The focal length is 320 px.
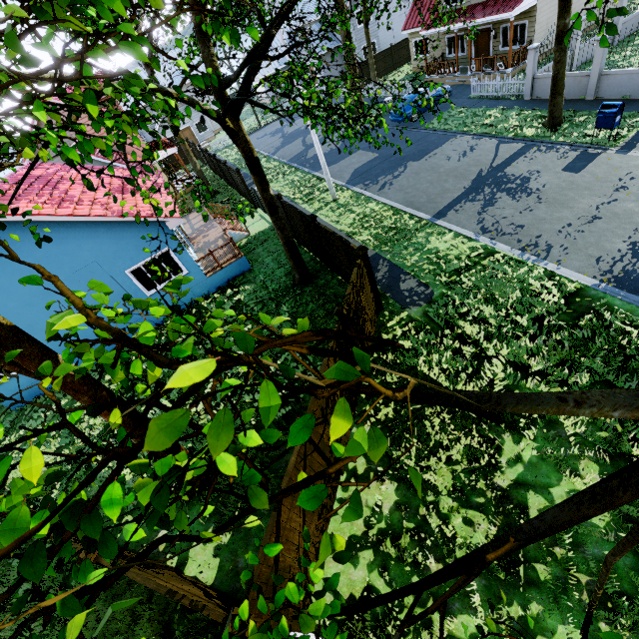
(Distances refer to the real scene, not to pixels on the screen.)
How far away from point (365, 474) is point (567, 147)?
1619 cm

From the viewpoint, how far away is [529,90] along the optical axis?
706 inches

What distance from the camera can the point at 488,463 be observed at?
6.69 m

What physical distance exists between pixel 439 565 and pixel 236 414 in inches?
256

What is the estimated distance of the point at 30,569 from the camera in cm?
117

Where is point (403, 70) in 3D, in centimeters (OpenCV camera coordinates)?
(864, -2551, 3272)

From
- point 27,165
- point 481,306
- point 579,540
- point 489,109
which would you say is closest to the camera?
point 579,540

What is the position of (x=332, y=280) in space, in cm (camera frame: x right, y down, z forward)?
(54, -158, 1284)

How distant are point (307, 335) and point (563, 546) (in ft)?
22.9

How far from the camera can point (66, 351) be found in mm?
2018

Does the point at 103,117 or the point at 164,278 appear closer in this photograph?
the point at 103,117

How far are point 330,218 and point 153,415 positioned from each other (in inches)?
474

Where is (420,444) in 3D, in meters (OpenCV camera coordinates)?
(2.36, 2.92, 7.44)

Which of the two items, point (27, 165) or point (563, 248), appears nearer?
point (563, 248)

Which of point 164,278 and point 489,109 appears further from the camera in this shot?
point 489,109

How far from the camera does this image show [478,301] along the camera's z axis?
9641mm

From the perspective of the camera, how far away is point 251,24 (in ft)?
76.8

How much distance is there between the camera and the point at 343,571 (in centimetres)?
625

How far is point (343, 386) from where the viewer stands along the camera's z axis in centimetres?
107

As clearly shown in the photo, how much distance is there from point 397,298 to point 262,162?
22797 millimetres

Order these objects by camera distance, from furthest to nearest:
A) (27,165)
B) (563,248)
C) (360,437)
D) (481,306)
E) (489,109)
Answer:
(489,109)
(27,165)
(563,248)
(481,306)
(360,437)

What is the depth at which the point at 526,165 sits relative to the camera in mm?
14039

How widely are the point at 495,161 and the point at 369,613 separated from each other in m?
17.5
